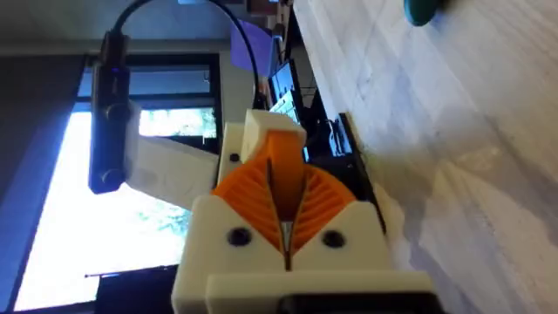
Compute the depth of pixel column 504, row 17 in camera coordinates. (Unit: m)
0.204
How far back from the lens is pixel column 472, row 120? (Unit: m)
0.238
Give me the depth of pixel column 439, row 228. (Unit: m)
0.283
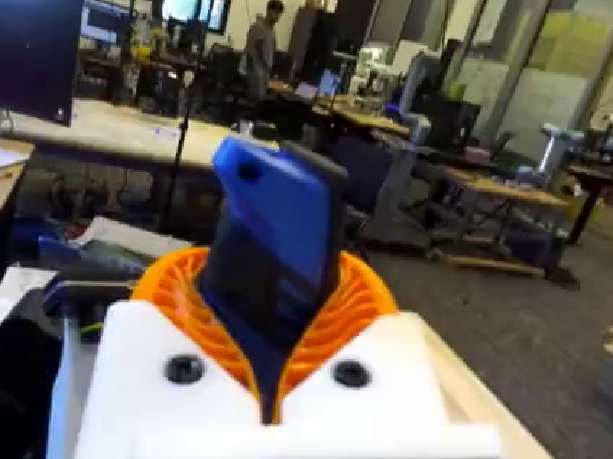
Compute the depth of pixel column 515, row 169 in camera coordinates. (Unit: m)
5.300
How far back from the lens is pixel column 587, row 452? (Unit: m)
2.563
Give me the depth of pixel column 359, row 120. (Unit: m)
4.688
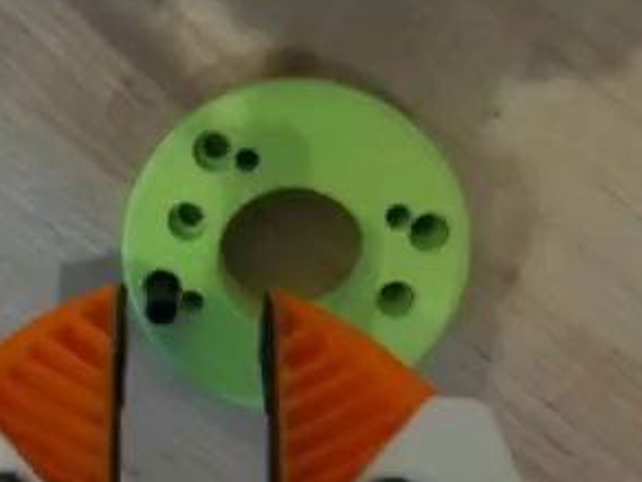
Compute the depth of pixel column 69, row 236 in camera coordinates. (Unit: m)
0.221
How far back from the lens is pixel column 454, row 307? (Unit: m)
0.215
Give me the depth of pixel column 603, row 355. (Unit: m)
0.242
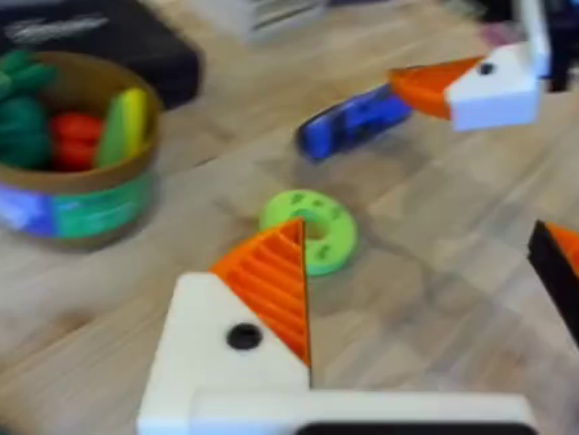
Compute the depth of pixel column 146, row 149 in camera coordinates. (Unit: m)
0.341
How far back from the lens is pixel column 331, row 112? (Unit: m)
0.529
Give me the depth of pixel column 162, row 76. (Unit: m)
0.487
